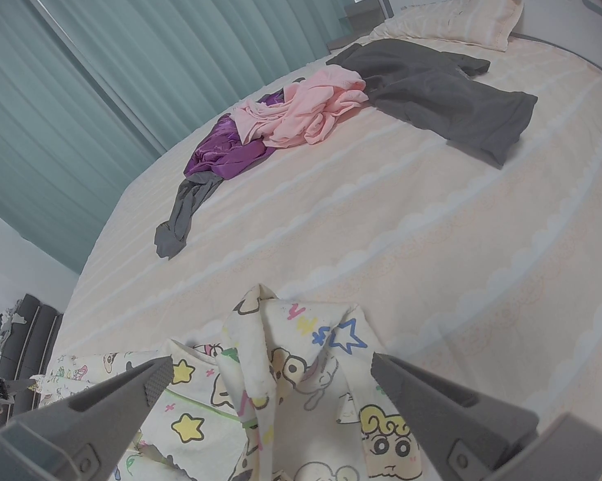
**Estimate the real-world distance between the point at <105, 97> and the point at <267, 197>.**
about 155.7 cm

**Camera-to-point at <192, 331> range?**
about 18.5 cm

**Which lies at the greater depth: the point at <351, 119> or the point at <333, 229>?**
the point at <351, 119>

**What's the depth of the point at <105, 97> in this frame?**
about 84.3 cm

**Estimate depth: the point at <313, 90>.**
about 29.8 cm

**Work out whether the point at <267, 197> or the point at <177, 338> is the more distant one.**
the point at <267, 197>

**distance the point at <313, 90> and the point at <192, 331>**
about 37.1 cm

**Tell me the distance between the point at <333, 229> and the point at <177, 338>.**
about 19.6 cm

